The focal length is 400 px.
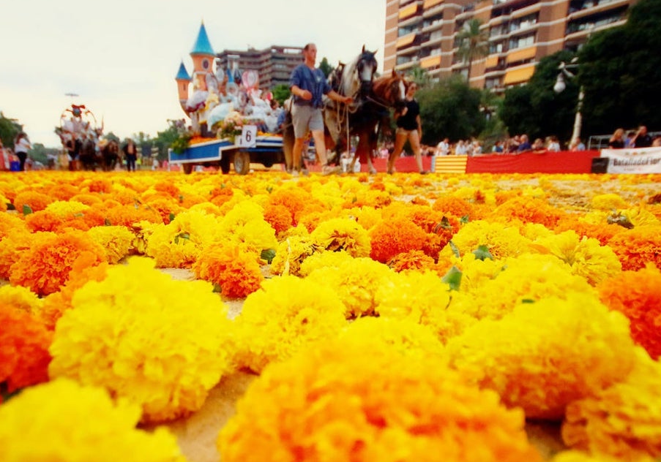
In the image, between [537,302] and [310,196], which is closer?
[537,302]

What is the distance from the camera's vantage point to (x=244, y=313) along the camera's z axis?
1.57 meters

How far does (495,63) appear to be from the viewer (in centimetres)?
7403

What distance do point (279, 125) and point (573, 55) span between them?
35.3 metres

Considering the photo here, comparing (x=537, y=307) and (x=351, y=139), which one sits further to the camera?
(x=351, y=139)

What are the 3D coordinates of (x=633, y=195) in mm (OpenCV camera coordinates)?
(4604, -527, 6515)

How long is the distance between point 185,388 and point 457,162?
22055 mm

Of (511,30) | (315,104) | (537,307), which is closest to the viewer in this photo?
(537,307)

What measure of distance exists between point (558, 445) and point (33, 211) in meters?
4.83

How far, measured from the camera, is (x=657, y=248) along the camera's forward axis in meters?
2.62

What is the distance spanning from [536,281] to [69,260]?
2.33 metres

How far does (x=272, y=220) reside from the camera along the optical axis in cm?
355

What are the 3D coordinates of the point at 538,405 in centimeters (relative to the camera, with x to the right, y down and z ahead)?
(62, 52, 122)

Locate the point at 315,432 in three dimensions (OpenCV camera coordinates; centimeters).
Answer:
(-3, 40, 78)

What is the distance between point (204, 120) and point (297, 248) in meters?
16.2

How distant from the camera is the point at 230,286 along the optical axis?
2327mm

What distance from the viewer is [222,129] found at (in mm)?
13230

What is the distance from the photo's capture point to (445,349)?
140 cm

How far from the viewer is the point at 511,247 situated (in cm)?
258

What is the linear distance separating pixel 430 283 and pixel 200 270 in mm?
1496

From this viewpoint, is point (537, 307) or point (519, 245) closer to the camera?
point (537, 307)

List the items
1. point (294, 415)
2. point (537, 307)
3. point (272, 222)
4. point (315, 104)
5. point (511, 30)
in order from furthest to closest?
point (511, 30), point (315, 104), point (272, 222), point (537, 307), point (294, 415)

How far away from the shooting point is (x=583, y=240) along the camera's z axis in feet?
8.24
